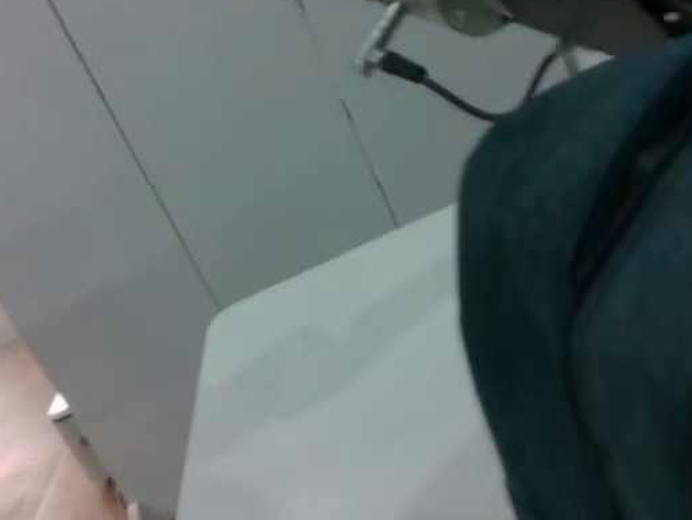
Looking at this photo, what's the depth of the wall panels @ <178, 169>?
[a] 1.30 meters
[b] 1.84 meters
[a] 1.30 meters
From the camera's viewpoint, is the point at <424, 409> closer in than the point at <51, 258>?
[a] No
[b] Yes
[b] Yes
how far apart the wall panels @ <178, 169> and the point at <319, 212>
[a] 0.05 meters
[b] 0.14 meters
[c] 0.09 meters
[d] 0.24 meters
[d] 0.24 meters
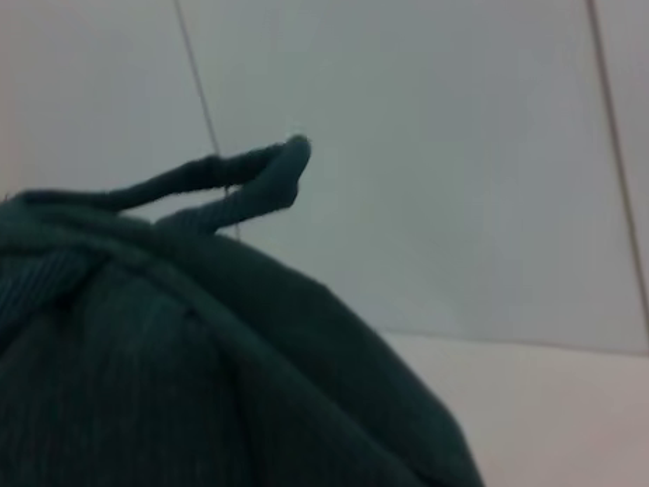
Looking at this photo, what's the depth of the point at <599, 139>?
[a] 2.86 meters
[b] 0.88 meters
[c] 0.49 meters
[d] 1.58 meters
[c] 0.49 meters
From the camera's viewpoint, is the point at <522, 17> closer in than the point at <421, 285>?
[a] No
[b] Yes
[b] Yes
how far apart the point at <373, 303> and the point at <599, 139>
[a] 1.39 meters
[b] 0.42 meters
[c] 0.23 meters
[d] 0.77 meters
[c] 0.23 meters
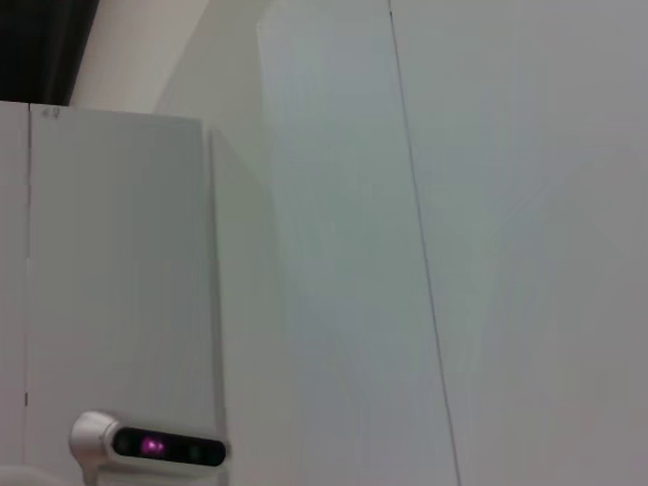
Looking at this photo, what's the depth of the point at <255, 387>?
[a] 3.52 meters
[b] 2.45 meters
[c] 1.71 meters
[d] 1.19 meters
[d] 1.19 meters
From the camera's viewpoint, is the point at <450, 193> closer in than the point at <556, 21>?
[a] No
[b] Yes
[a] No
how far apart the point at <16, 70> and the point at <272, 171>
[a] 2.02 meters
[b] 3.10 meters
[c] 0.86 meters
[d] 1.32 meters
[b] 3.10 meters
